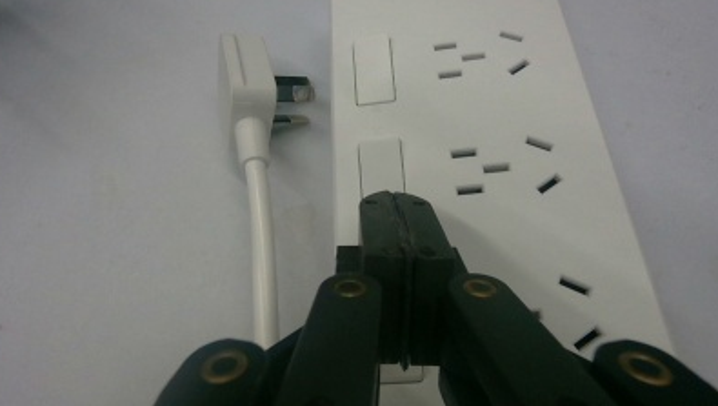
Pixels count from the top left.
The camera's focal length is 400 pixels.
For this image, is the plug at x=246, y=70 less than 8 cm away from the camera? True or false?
false

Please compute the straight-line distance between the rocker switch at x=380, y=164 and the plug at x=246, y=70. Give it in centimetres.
5.9 cm

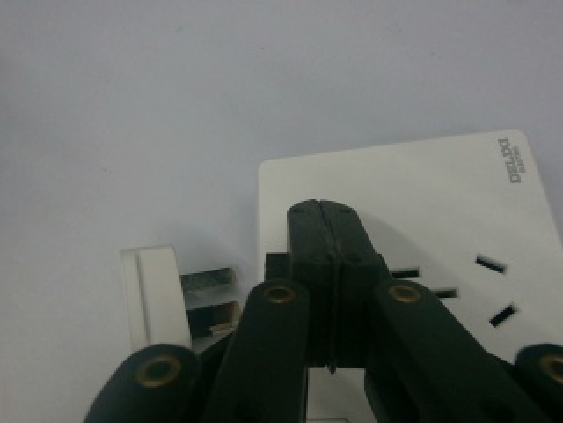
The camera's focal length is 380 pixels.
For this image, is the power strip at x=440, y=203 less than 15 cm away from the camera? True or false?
true

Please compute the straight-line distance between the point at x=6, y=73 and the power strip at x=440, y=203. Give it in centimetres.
22.6 cm

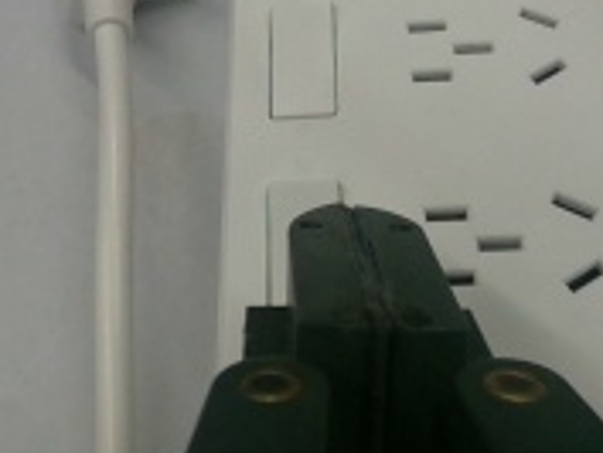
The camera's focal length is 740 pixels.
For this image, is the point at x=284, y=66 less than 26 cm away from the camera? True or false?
true

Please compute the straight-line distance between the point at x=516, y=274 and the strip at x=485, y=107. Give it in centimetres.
3.5 cm

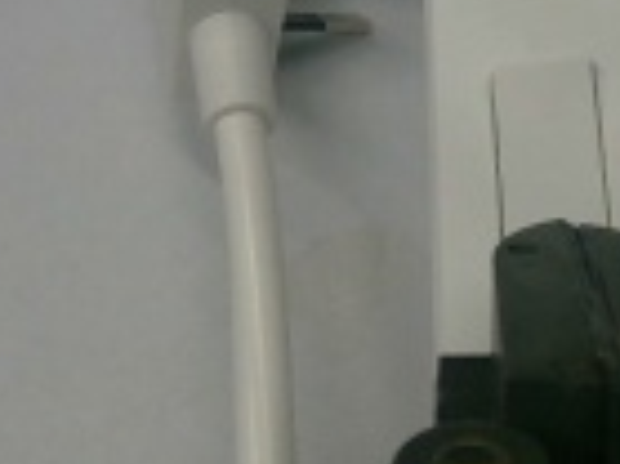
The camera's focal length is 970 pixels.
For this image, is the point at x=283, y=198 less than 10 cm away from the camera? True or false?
false

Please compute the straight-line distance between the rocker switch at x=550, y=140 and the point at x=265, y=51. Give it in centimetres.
4.7 cm

